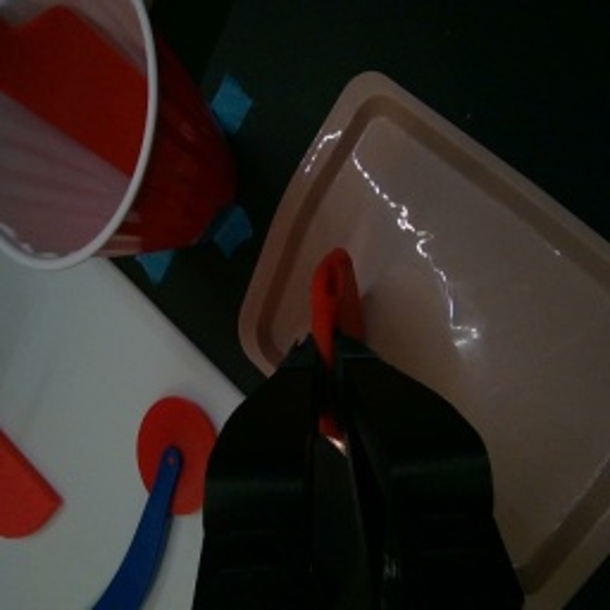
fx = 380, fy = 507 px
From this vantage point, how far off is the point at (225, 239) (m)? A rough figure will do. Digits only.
0.24
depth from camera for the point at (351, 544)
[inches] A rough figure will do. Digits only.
9
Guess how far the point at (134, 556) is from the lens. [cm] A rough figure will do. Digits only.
24
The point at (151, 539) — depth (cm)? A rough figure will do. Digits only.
24
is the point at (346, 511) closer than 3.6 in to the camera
No.
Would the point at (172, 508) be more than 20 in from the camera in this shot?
No.
